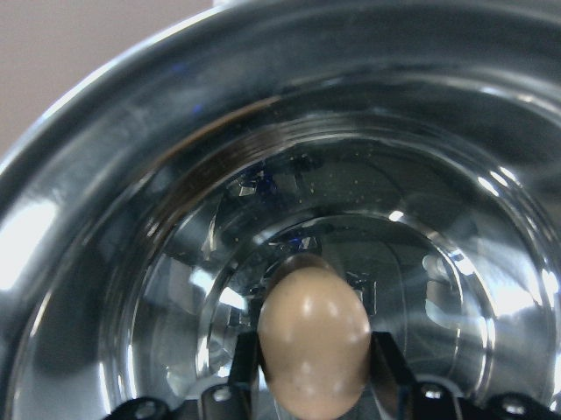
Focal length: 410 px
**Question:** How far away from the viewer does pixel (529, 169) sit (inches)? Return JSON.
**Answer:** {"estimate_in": 5.7}

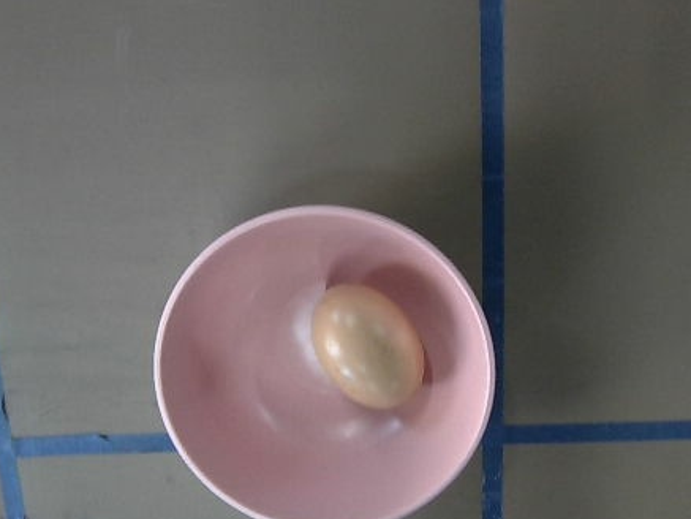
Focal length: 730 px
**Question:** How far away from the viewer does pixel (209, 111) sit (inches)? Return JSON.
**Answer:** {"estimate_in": 12.8}

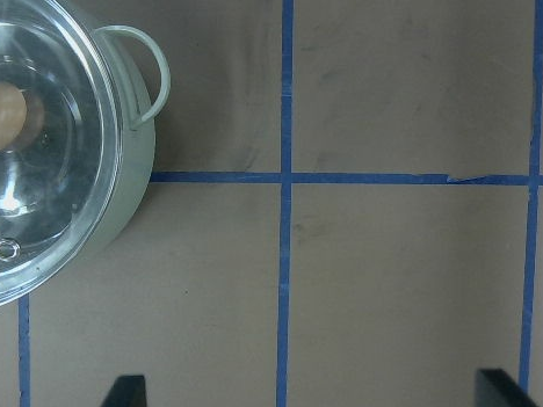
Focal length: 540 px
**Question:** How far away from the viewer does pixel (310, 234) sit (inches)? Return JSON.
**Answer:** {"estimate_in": 20.1}

